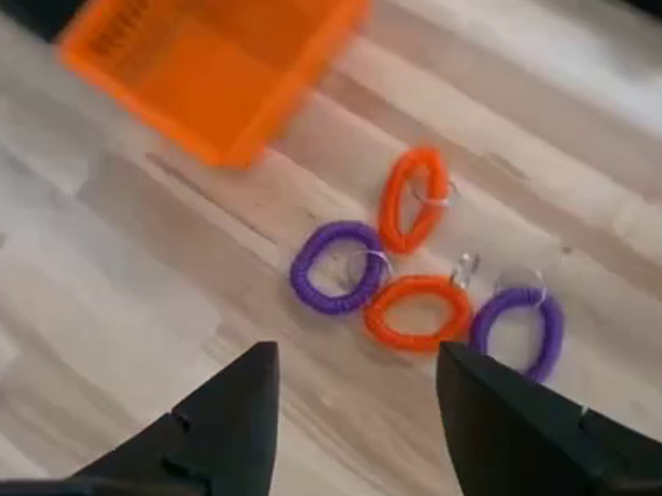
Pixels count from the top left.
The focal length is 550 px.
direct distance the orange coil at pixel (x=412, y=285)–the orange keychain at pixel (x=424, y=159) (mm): 72
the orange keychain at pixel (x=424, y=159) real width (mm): 34
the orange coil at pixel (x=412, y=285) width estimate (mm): 40
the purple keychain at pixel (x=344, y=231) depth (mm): 308
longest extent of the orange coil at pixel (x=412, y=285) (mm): 57
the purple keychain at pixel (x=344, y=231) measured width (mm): 48
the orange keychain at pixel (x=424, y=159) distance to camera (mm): 312
